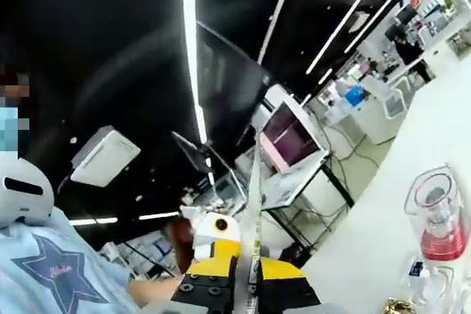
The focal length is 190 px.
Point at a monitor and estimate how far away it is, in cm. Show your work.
Position in the image: (286, 140)
Edge pixels: (269, 120), (301, 160)
Size in pixels = √((301 − 269)² + (160 − 120)²) = 51 px
Physical size ≈ 21.2 cm
Depth = focal length × physical size ÷ size in pixels = 190 × 21.2 ÷ 51 = 79.0 cm
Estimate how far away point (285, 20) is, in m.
2.511
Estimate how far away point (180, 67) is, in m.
2.040
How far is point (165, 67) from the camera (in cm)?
189.6
